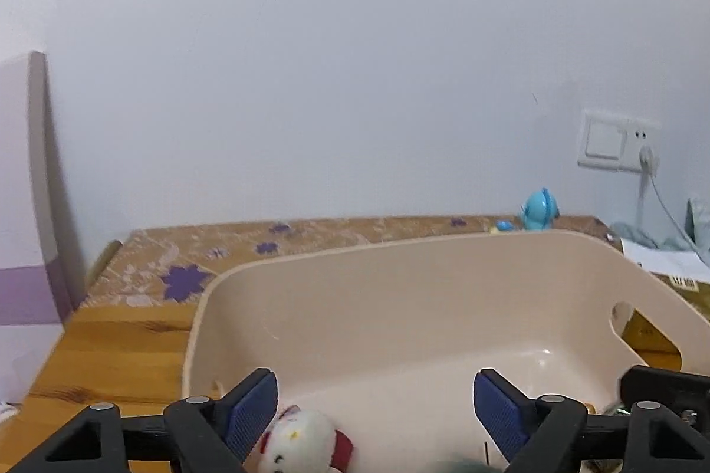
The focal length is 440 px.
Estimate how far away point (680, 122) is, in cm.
60.6
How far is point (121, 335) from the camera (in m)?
0.380
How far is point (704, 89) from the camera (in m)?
0.577
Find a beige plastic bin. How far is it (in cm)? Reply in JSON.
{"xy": [376, 337], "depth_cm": 32.5}
